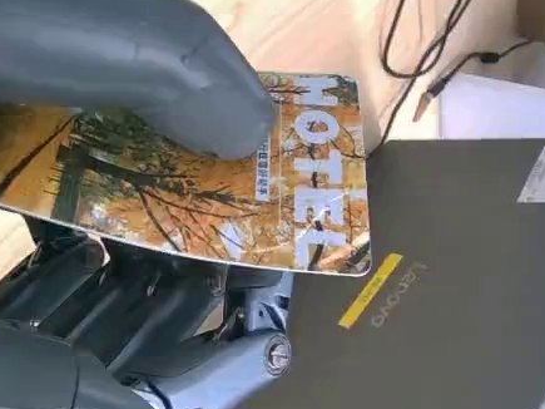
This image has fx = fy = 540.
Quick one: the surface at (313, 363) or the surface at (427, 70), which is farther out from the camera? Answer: the surface at (427, 70)
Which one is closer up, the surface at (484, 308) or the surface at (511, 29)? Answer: the surface at (484, 308)
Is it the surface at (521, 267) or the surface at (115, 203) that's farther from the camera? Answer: the surface at (521, 267)
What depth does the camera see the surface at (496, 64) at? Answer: 72.6 cm
